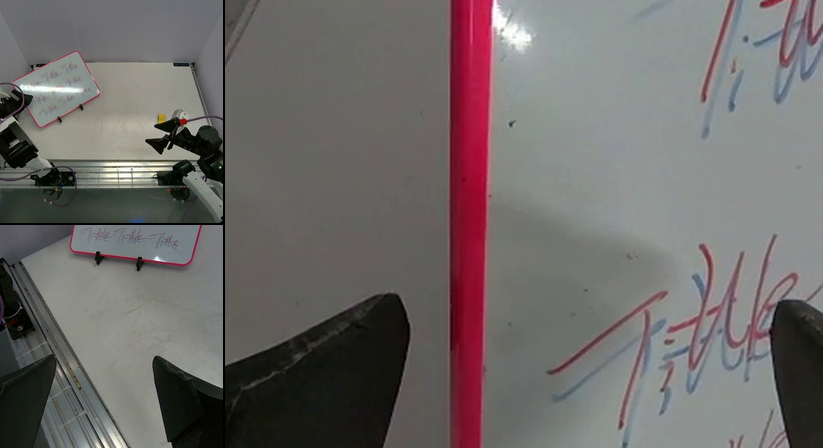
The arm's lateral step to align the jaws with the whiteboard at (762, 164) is 4.5 centimetres right.
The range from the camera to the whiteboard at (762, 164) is 18.0 centimetres.
